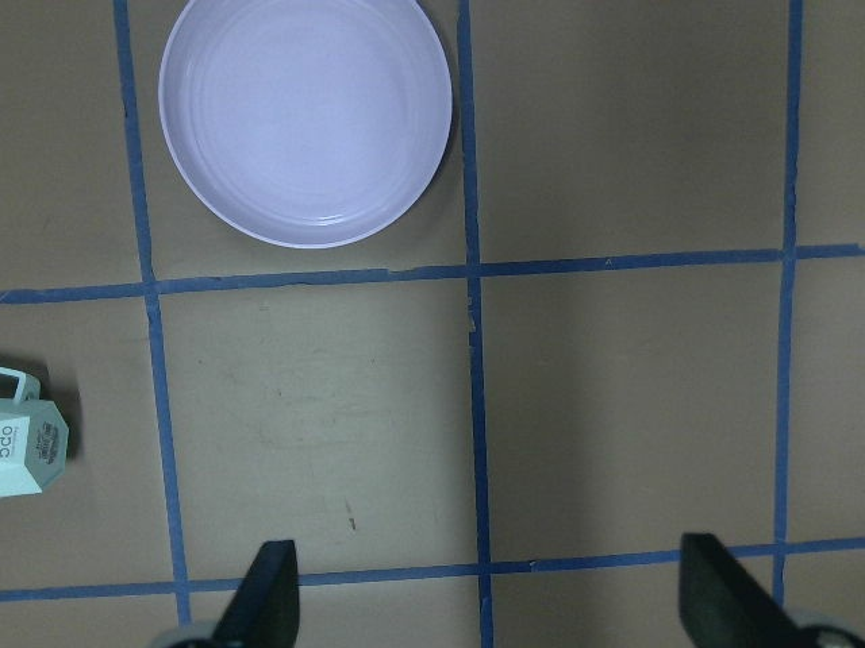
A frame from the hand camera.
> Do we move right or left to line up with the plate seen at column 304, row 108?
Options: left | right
left
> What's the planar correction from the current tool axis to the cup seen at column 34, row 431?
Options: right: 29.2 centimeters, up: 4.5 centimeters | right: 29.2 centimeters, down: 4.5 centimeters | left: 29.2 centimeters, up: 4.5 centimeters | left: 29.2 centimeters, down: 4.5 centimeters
left: 29.2 centimeters, down: 4.5 centimeters
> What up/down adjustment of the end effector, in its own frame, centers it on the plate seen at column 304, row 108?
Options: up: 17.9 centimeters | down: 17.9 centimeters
up: 17.9 centimeters
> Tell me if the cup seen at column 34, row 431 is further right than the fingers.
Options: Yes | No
No
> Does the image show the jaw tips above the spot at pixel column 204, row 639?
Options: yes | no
yes
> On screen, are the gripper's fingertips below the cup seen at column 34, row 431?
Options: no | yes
yes
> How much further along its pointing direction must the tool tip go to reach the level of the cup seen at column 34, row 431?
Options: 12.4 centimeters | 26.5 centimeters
26.5 centimeters
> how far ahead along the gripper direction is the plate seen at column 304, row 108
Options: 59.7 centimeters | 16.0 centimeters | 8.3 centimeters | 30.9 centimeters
30.9 centimeters
